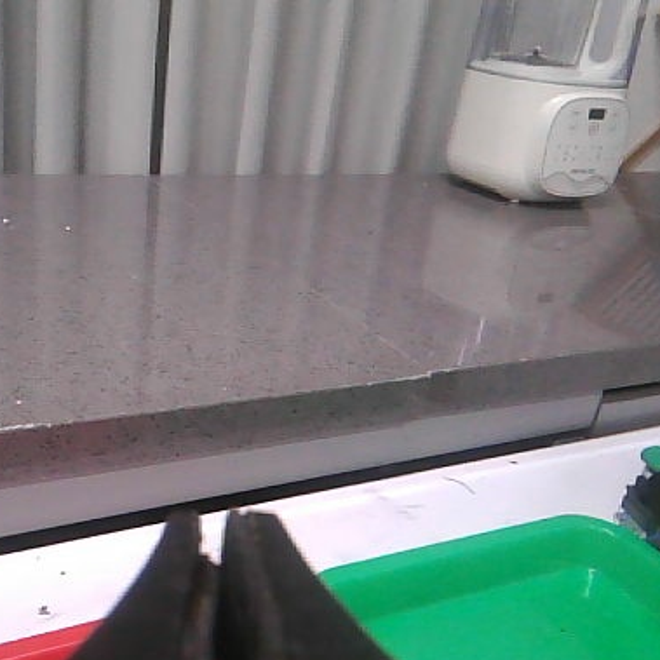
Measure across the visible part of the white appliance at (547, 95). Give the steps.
True span ~ 23.9 cm
Edges: (464, 83), (628, 107)
Span in pixels = sqrt((628 - 464)**2 + (107 - 83)**2) = 166 px
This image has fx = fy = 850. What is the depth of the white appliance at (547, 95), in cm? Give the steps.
Depth = focal length * true span / span in pixels = 850 * 23.9 / 166 = 122.4 cm
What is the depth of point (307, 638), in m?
0.084
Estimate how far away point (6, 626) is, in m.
0.503
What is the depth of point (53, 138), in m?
1.134
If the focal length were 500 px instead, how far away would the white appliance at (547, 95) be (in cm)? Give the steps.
Depth = focal length * true span / span in pixels = 500 * 23.9 / 166 = 72.0 cm
